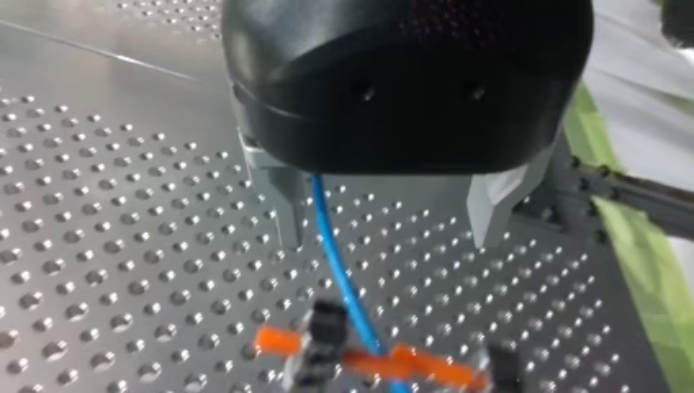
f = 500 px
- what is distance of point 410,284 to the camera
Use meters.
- 0.293 meters.
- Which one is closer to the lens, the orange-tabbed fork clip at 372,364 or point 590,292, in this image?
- The orange-tabbed fork clip at 372,364.
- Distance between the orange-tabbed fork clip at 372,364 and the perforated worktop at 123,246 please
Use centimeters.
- 22.1 centimeters.
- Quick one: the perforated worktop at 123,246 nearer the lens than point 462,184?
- Yes.
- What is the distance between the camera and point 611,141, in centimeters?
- 48.7 centimeters.
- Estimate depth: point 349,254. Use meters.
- 0.295 meters.
